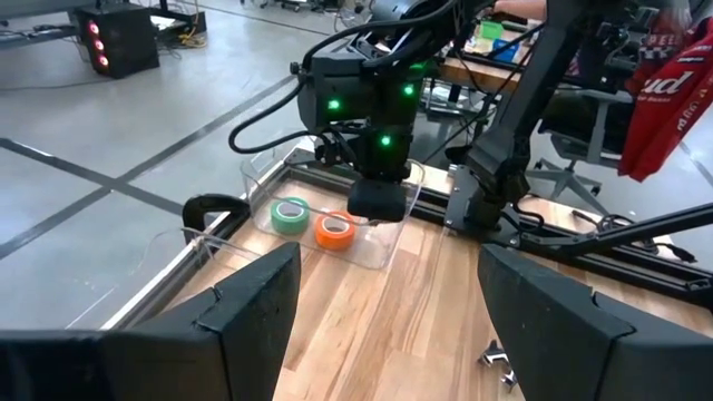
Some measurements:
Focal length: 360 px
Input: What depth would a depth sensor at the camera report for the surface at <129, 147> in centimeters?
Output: 227.7
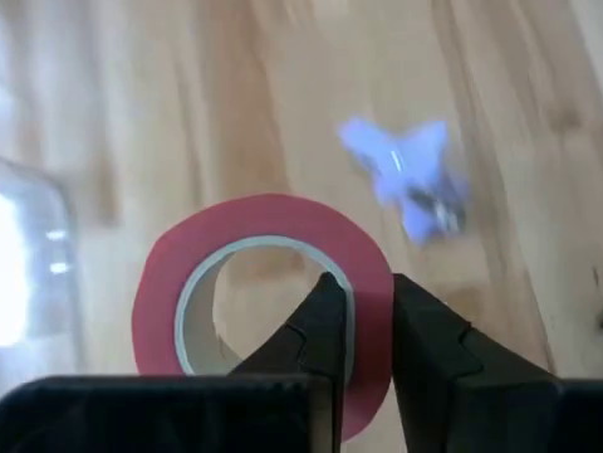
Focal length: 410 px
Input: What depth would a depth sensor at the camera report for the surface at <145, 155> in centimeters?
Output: 21.5
